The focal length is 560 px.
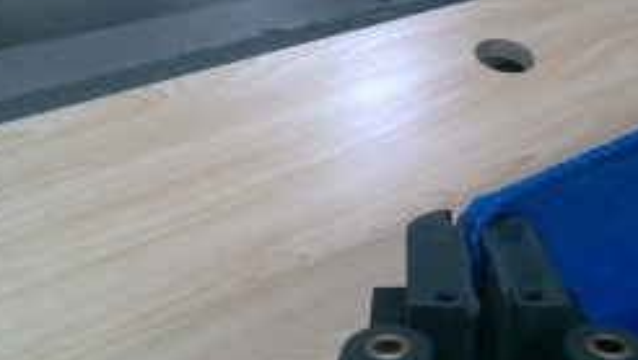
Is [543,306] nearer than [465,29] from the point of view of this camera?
Yes

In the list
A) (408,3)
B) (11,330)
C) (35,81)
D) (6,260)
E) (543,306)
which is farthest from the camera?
(408,3)

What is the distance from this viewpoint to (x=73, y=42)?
1521 millimetres

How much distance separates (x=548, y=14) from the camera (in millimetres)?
498

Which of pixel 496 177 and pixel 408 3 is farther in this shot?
pixel 408 3

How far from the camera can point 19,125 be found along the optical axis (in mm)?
387

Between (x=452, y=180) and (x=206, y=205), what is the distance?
148 mm

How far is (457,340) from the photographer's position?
0.234ft

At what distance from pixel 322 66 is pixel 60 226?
0.692 ft

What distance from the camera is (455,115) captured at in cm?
39.2

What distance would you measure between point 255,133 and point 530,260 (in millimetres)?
314

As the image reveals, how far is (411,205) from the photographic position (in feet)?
1.085

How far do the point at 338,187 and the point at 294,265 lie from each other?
2.49 inches

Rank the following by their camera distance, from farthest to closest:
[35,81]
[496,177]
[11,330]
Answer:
[35,81], [496,177], [11,330]

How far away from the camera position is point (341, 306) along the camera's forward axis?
0.926ft

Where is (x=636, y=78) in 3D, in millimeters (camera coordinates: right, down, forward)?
(255, -83, 426)

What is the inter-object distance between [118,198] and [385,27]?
0.256 m

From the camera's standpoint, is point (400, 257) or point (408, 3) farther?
point (408, 3)

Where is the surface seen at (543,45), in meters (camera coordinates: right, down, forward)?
(0.188, -0.114, 0.460)

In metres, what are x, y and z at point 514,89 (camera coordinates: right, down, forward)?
(0.148, -0.069, 0.416)

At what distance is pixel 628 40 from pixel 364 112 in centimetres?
26.2

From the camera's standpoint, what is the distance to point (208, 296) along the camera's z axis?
0.290m

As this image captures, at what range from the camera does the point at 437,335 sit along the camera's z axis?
7.1cm
